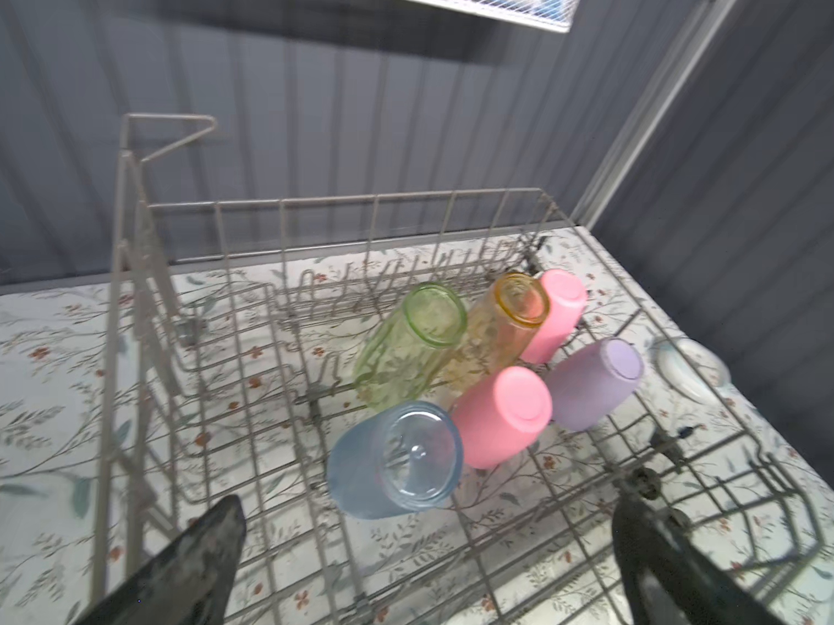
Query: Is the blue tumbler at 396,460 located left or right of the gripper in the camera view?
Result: left
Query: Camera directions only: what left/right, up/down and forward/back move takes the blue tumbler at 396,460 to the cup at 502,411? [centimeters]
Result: 8.6 to the right, 0.7 up, 8.3 forward
